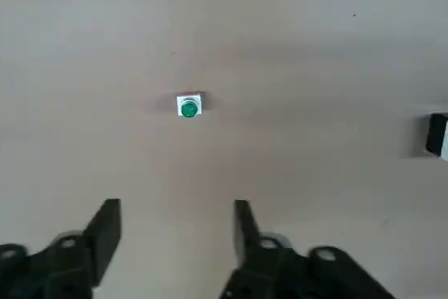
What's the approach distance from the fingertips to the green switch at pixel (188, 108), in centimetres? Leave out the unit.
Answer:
31.0
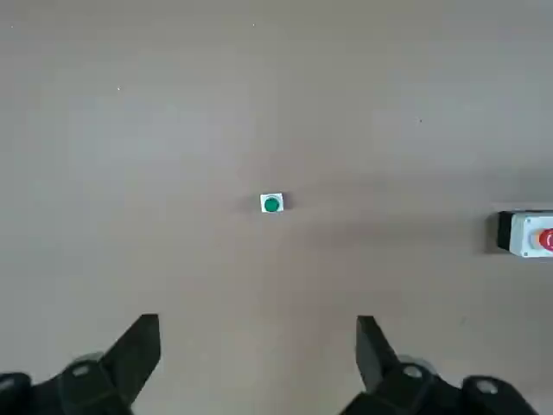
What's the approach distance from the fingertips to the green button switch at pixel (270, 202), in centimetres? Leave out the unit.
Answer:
40.8
